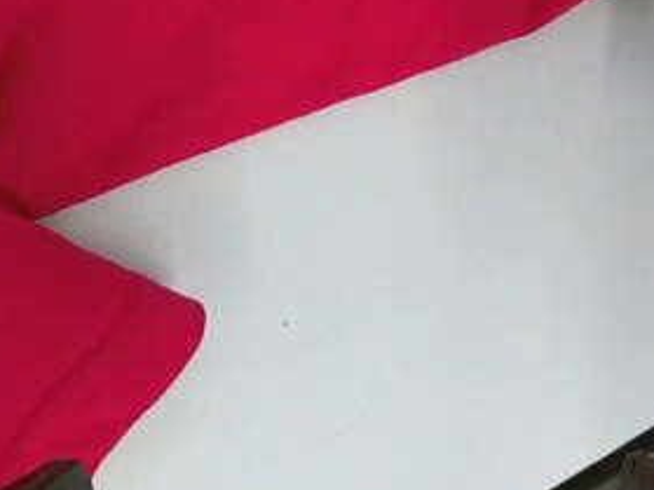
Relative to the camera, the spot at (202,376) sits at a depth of 23.4 centimetres.
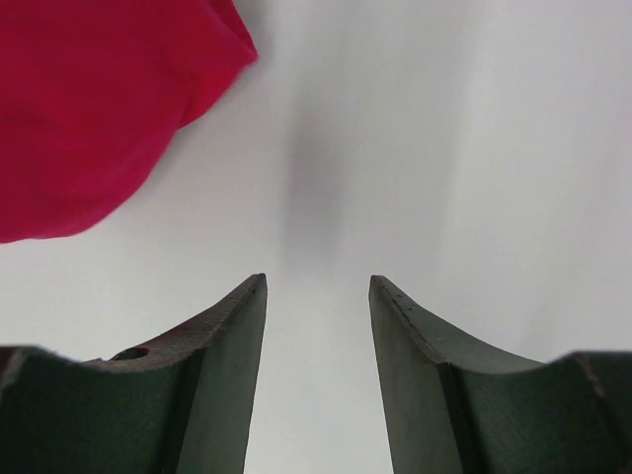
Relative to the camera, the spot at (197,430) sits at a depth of 6.9 centimetres.
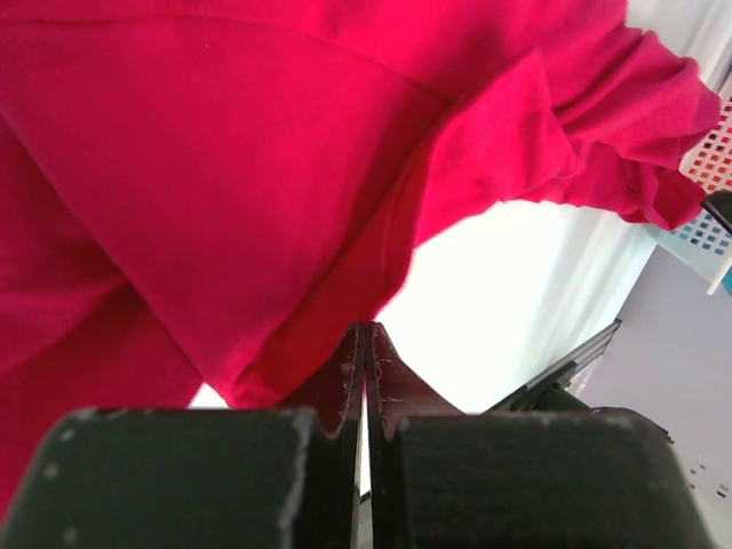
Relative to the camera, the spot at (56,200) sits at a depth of 10.2 centimetres.
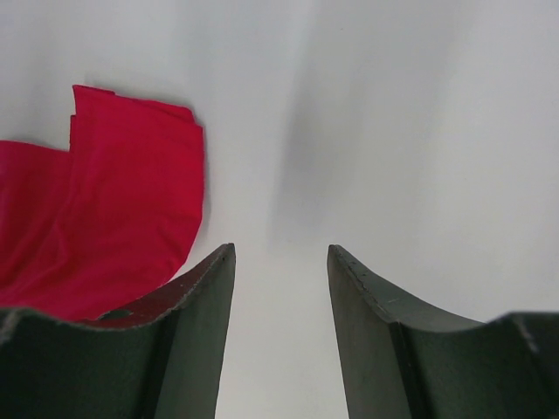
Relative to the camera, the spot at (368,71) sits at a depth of 22.2 centimetres.
